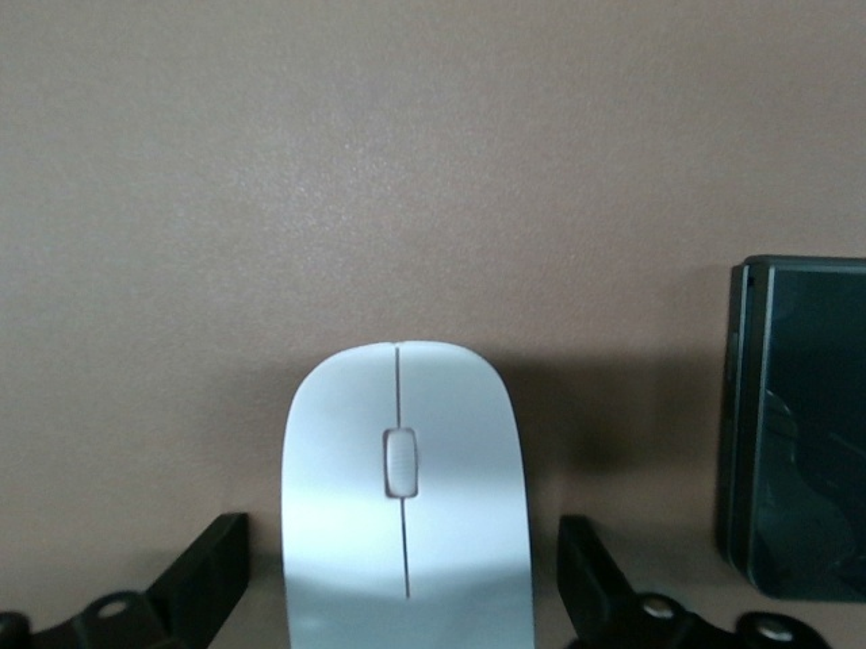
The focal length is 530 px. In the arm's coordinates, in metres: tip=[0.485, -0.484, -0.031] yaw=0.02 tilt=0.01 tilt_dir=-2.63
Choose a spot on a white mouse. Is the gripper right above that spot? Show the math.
White mouse: at (407, 527)
Going straight down, the gripper lands at: (404, 528)
Error right in the image ~ 0.004 m
Error up in the image ~ 0.018 m
Image right, in the arm's axes = (cos(yaw), sin(yaw)) = (cos(0.02), sin(0.02)) = (1.000, 0.020)
Image up, in the arm's axes = (-sin(yaw), cos(yaw)) = (-0.020, 1.000)
Move = error right * image right + error up * image up = 0.004 * (1.000, 0.020) + 0.018 * (-0.020, 1.000) = (0.004, 0.018) m
Target = tip + move = (0.485, -0.484) + (0.004, 0.018) = (0.489, -0.466) m
Length of the move = sqrt(0.004**2 + 0.018**2) = 0.018 m
Lined up (within 0.02 m)? 0.018 < 0.02, so yes
